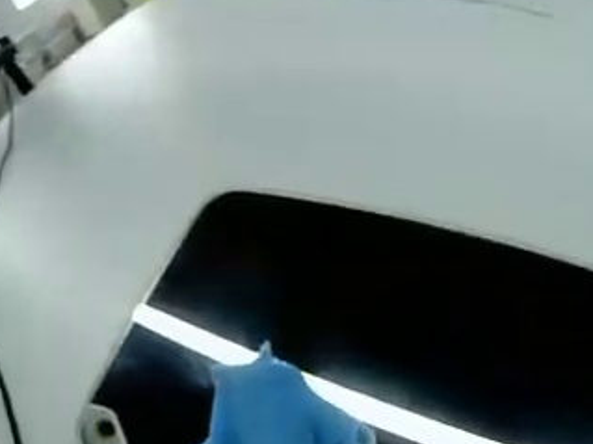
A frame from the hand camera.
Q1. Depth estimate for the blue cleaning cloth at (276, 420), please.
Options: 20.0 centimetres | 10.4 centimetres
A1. 10.4 centimetres

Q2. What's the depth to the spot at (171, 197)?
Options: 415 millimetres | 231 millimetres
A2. 231 millimetres

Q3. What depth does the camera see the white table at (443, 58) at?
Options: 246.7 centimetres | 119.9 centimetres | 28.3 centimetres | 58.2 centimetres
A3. 28.3 centimetres

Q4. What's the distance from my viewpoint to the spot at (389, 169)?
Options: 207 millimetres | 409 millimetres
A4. 207 millimetres

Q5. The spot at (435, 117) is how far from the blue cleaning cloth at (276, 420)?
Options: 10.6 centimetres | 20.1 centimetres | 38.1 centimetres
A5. 20.1 centimetres

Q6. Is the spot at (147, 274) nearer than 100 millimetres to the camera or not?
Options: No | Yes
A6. No

